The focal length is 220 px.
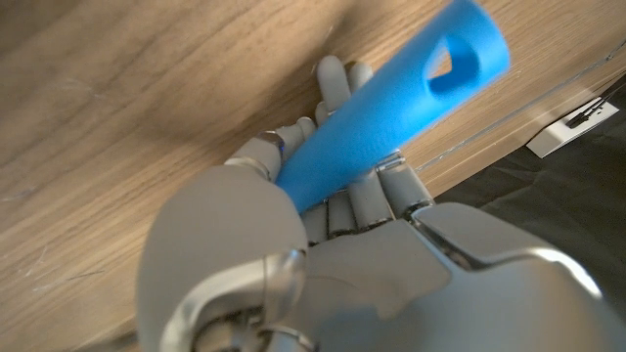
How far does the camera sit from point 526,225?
480 mm

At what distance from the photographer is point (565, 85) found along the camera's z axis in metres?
0.238

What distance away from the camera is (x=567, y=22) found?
160 mm

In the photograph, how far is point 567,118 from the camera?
30.4 cm
